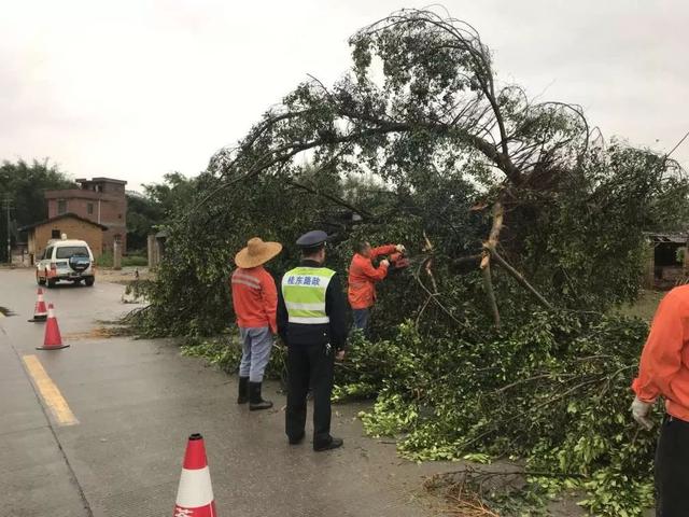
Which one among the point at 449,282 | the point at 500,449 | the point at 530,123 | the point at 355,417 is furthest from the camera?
the point at 530,123

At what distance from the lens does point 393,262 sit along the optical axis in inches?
283

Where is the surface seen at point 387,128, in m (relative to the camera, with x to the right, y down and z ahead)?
(0.62, -1.89, 8.59)

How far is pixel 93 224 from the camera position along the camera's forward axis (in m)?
48.7

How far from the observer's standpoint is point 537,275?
24.0 ft

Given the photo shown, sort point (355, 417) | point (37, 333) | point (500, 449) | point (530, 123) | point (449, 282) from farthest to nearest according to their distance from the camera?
1. point (37, 333)
2. point (530, 123)
3. point (449, 282)
4. point (355, 417)
5. point (500, 449)

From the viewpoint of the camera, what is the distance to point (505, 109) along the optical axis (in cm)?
836

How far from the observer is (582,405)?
3975 millimetres

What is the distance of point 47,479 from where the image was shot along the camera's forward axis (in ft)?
13.0

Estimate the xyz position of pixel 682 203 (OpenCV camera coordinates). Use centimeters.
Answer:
(393, -65, 687)

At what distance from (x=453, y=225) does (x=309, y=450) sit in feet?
12.3

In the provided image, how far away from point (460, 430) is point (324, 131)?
534 centimetres

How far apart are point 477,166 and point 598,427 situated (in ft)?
14.9

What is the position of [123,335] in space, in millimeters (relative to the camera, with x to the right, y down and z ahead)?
(-3759, 1308, 10016)

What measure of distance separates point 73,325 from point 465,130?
8143mm

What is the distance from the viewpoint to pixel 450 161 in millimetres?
7852

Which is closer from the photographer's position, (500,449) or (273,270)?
(500,449)

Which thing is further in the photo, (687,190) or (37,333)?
(37,333)

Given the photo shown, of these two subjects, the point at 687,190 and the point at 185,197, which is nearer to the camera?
the point at 687,190

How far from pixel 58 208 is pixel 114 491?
6149cm

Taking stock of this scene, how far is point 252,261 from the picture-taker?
18.6 feet

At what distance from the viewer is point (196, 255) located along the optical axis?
8.37 meters

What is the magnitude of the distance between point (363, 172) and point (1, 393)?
19.0ft
